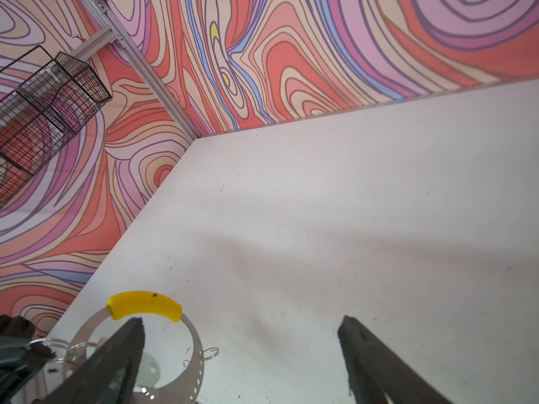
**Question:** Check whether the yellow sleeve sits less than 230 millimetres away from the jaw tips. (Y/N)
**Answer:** Y

